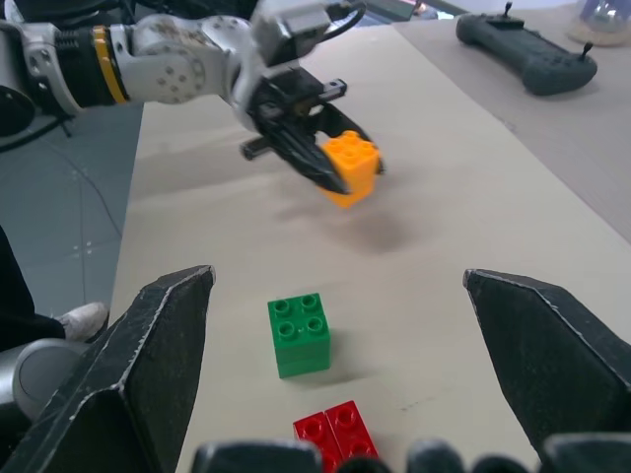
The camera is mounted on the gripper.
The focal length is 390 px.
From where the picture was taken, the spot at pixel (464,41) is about 59.6 cm away.
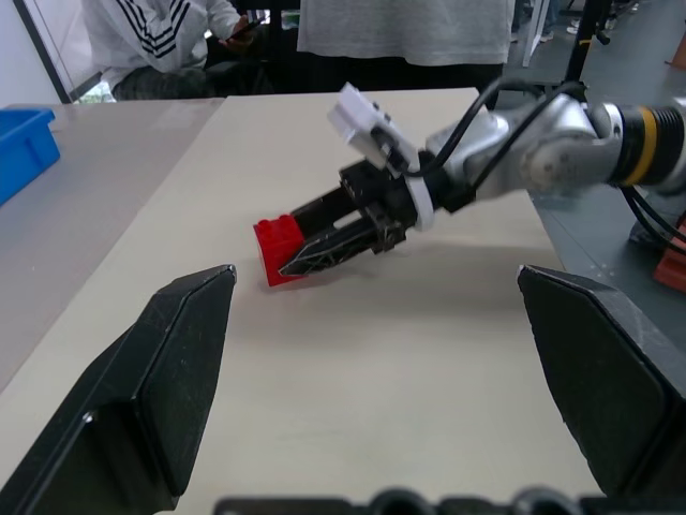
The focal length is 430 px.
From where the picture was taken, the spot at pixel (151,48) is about 119.8 cm away.
